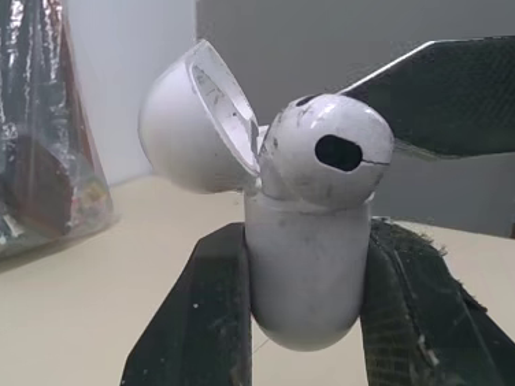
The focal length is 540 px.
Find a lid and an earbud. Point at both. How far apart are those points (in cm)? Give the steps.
Lid: at (191, 119), depth ≈ 7.6 cm
Earbud: at (326, 148), depth ≈ 7.1 cm
Gap across the image ≈ 1.9 cm
Depth gap = 7.6 - 7.1 = 0.5 cm
Straight-line distance = √(gap across the image² + depth gap²) = √(1.9² + 0.5²) = 2.0 cm
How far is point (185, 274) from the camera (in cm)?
7.8
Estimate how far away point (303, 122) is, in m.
0.07
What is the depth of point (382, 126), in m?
0.07
